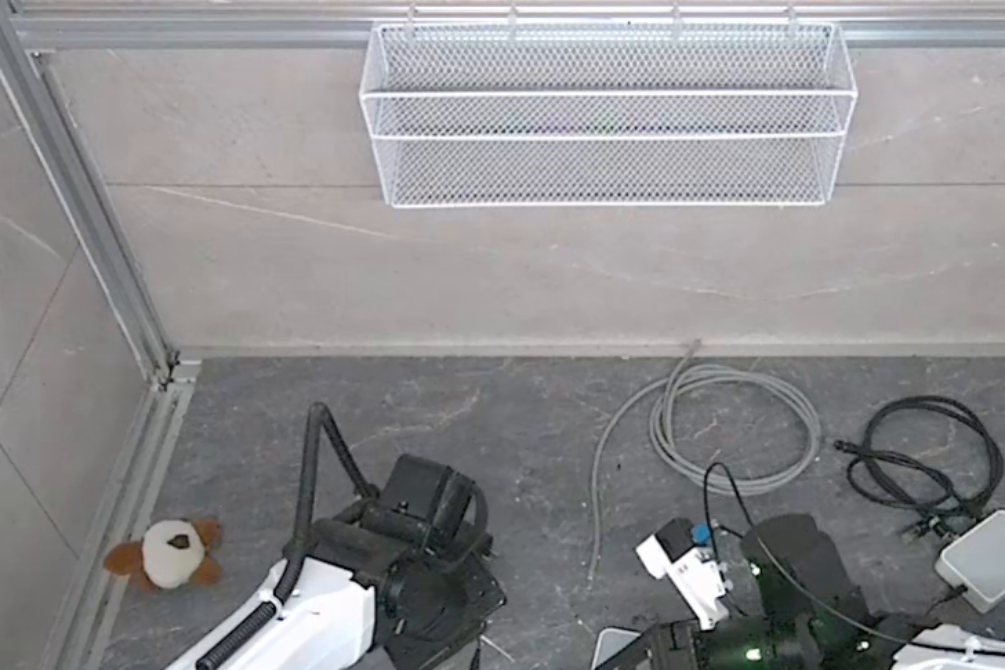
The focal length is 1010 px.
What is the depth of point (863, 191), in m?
1.089
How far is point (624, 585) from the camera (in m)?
1.028
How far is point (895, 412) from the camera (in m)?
1.175
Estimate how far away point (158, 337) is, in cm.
123.4
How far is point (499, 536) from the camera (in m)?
1.063
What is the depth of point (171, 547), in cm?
102.0
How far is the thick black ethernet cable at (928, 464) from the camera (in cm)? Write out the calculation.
Physical span ≈ 17.0 cm
Edge pixels: (875, 411), (981, 516)
Span in the image = √((981 - 875)² + (516 - 411)²) = 149 px
Depth = focal length · physical span / span in the image = 1010 · 17.0 / 149 = 115.2 cm
